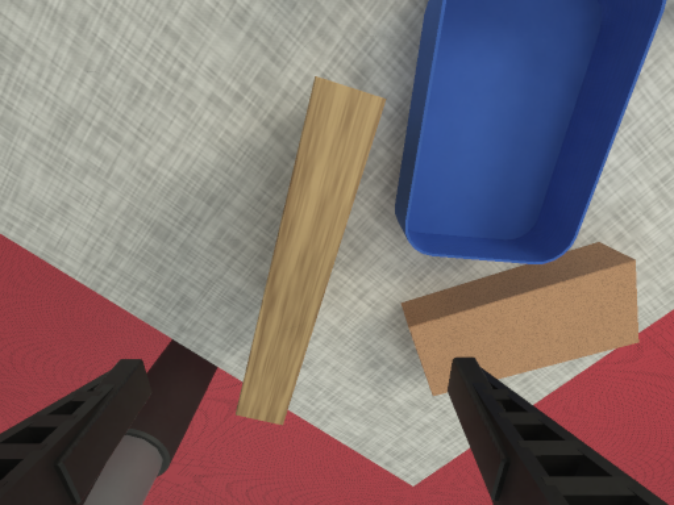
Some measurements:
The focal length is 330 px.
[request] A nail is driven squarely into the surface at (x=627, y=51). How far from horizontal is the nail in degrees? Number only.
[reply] 0
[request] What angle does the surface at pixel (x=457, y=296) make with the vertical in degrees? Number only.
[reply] 0
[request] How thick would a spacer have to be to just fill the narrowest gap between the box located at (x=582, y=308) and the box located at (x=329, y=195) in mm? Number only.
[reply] 89
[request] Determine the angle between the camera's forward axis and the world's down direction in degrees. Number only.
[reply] 23
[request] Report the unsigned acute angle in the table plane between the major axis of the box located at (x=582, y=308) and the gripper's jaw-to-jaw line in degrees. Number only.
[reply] 21
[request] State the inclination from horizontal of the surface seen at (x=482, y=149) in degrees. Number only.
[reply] 0
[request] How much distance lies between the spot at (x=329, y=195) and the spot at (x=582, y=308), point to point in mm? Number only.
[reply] 256
